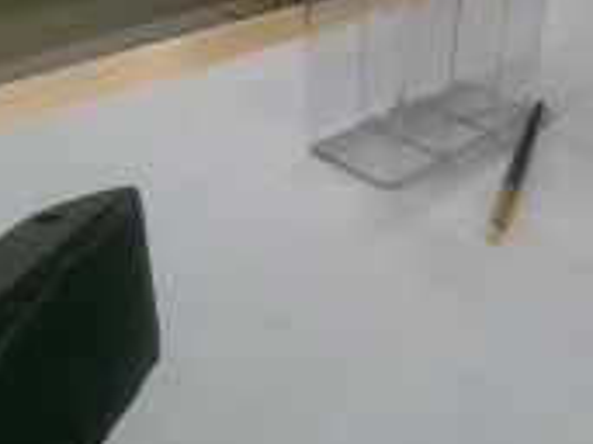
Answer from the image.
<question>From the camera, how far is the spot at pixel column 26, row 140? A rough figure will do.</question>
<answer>40 centimetres</answer>
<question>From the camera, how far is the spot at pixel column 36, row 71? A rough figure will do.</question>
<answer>168 centimetres</answer>
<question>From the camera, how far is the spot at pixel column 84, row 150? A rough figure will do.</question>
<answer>39 centimetres</answer>
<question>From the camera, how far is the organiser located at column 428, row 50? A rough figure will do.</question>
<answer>33 centimetres</answer>
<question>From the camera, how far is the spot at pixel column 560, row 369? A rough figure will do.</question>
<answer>25 centimetres</answer>
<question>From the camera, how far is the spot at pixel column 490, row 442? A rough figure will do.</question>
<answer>23 centimetres</answer>
